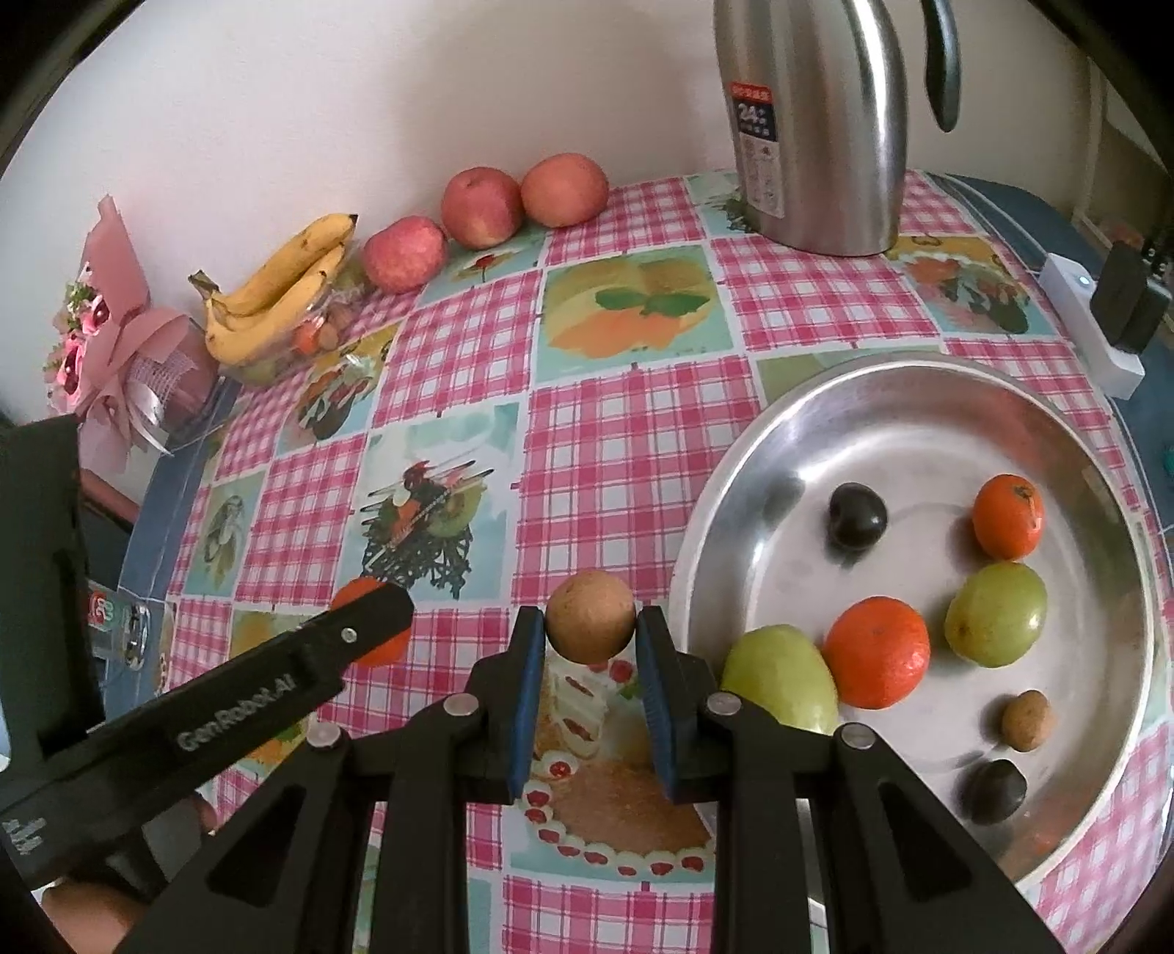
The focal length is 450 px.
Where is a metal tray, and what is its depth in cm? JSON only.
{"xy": [919, 428], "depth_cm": 16.4}
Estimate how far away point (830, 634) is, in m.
0.136
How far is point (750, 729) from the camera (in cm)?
6.7
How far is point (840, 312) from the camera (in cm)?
21.2
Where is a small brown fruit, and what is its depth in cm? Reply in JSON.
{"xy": [593, 607], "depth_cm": 11.9}
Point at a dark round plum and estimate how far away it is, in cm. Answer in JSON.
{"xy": [858, 514], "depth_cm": 15.1}
